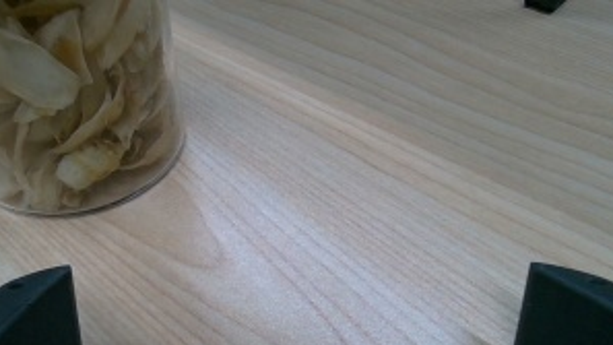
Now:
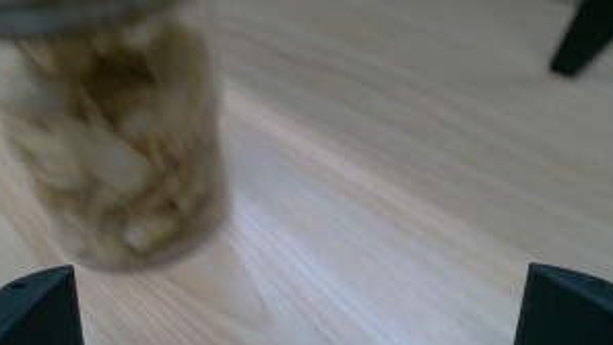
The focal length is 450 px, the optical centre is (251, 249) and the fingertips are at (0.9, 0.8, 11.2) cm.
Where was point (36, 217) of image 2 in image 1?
out of view
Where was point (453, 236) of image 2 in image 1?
[430, 172]
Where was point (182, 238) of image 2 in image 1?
[126, 177]
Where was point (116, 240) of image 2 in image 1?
[50, 181]
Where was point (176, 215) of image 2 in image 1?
[117, 149]
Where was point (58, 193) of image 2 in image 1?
out of view
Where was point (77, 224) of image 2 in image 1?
[3, 163]
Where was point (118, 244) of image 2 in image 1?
[52, 186]
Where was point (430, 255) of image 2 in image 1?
[405, 191]
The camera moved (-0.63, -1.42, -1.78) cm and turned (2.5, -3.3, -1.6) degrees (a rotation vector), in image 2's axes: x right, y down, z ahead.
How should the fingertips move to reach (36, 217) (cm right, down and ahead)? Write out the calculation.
In image 1: out of view, so can't triangulate
Depth ≈ 19.1 cm
Right of the camera = (x - centre x) · depth / focal length = (36 - 251) · 19.1 / 450 = -9.1 cm
Down from the camera = (y - centre y) · depth / focal length = (217 - 249) · 19.1 / 450 = -1.4 cm
From the fingertips = (right, down, depth) - fingertips = (-9.1, -1.4, 19.1) - (0.9, 0.8, 11.2) = (-10.0, -2.2, 7.9) cm
Between the fingers? no
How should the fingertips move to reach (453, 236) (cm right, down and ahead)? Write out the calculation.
In image 1: (430, 172)
Lens distortion: small
Without the rotation = (430, 172) rotated by (-2.5, 3.3, 1.6) degrees = (461, 196)
Disparity in y = 196 - 236 = -40 px
Pixels from centre = 196 - 249 = -53 px
Depth = (focal length · move down - pixels from centre · move ahead) / disparity = (450 · (-1.42) - (-53) · (-1.78)) / (-40) = (-639 - 94.34) / (-40) = -733.34 / (-40) = 18.3 cm
Right of the camera = (x - centre x) · depth / focal length = (453 - 251) · 18.3 / 450 = 8.2 cm
Down from the camera = (y - centre y) · depth / focal length = (236 - 249) · 18.3 / 450 = -0.5 cm
From the fingertips = (right, down, depth) - fingertips = (8.2, -0.5, 18.3) - (0.9, 0.8, 11.2) = (7.3, -1.3, 7.1) cm
Between the fingers? no
